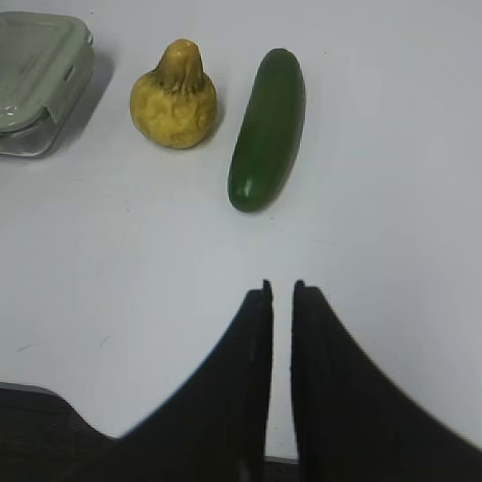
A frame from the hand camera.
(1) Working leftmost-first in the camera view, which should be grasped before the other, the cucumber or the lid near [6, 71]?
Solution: the lid
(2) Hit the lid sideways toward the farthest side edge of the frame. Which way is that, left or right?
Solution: right
